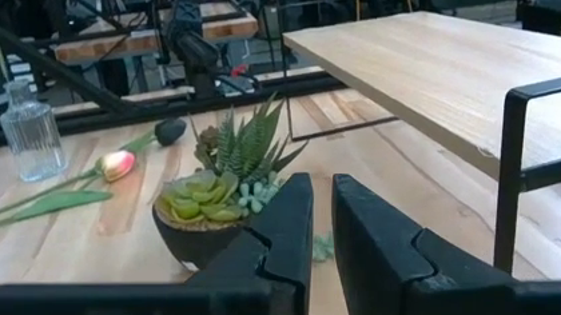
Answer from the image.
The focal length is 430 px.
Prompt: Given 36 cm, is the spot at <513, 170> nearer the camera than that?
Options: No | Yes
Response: Yes

